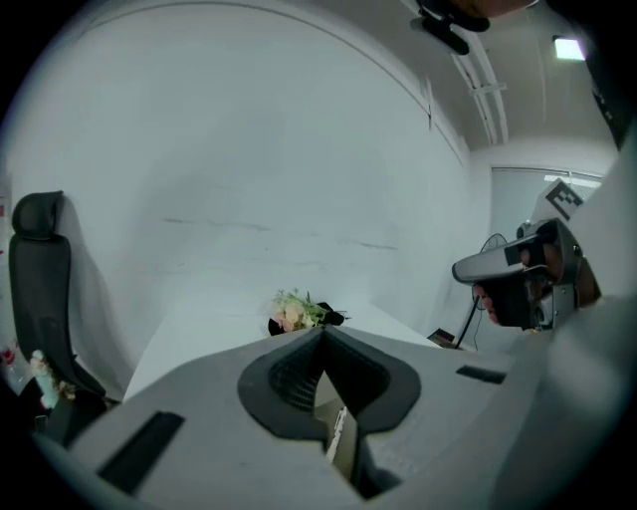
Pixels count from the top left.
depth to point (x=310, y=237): 56 centimetres
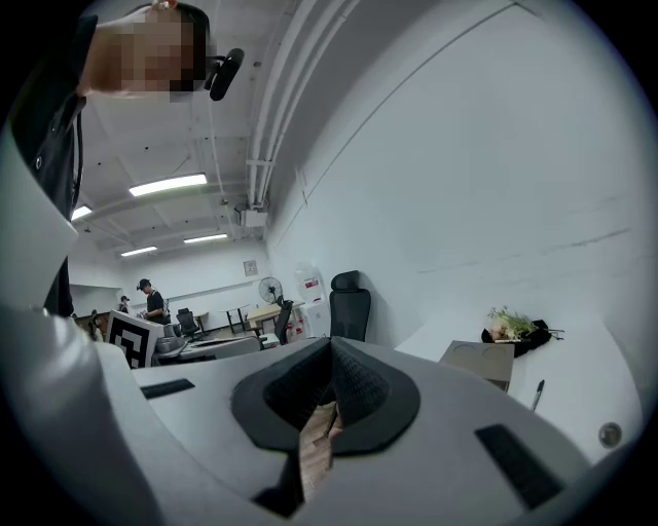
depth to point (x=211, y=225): 412 centimetres
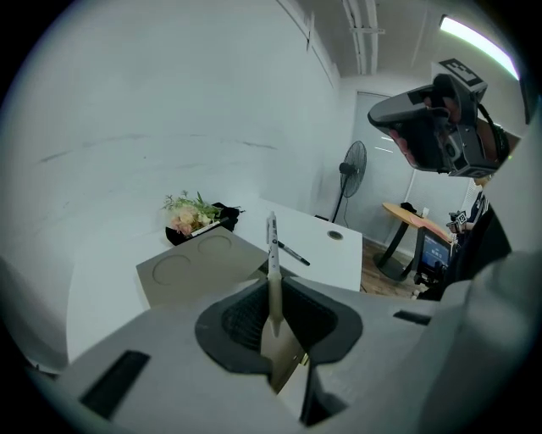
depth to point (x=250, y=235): 44 centimetres
